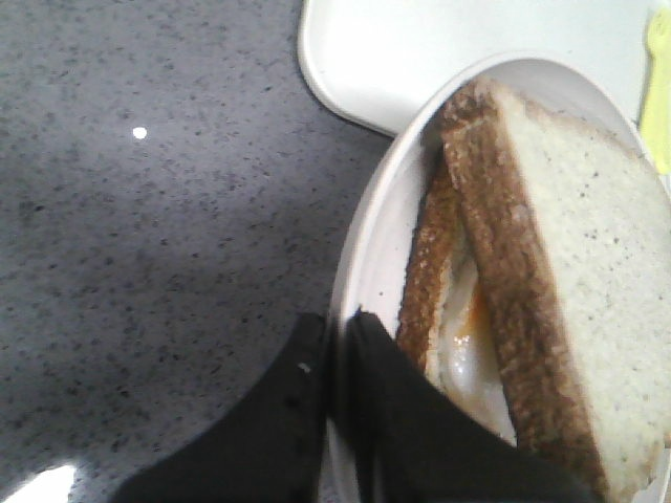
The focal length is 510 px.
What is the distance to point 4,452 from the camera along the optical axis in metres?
0.169

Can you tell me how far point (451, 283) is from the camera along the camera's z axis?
15.8 cm

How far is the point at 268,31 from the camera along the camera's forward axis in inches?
9.95

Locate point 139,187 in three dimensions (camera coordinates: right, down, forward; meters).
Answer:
(-0.078, -0.016, 0.205)

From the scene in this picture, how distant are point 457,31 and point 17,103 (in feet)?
0.827

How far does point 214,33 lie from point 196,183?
2.91 inches

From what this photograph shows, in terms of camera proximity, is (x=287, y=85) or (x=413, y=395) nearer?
(x=413, y=395)

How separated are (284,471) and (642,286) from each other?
0.504 ft

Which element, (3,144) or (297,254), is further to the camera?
(297,254)

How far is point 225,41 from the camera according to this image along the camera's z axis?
0.239m

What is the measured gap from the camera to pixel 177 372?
0.647 ft

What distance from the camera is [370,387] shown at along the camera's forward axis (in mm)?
88

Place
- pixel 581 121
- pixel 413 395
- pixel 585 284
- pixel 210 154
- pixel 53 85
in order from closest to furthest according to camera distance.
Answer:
1. pixel 413 395
2. pixel 585 284
3. pixel 581 121
4. pixel 53 85
5. pixel 210 154

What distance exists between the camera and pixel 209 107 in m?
0.227

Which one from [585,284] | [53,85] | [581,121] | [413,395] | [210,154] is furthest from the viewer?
[210,154]

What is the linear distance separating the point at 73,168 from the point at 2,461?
4.04 inches

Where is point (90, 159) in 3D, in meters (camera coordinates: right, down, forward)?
(-0.094, -0.026, 0.198)

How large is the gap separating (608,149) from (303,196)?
0.417ft

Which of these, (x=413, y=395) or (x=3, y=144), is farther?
(x=3, y=144)

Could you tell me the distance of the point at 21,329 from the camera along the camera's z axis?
0.578 ft

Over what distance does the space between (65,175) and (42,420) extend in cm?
8.6

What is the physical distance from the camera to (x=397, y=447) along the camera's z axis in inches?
2.64

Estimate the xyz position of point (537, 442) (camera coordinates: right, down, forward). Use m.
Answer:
(0.049, 0.053, 0.127)
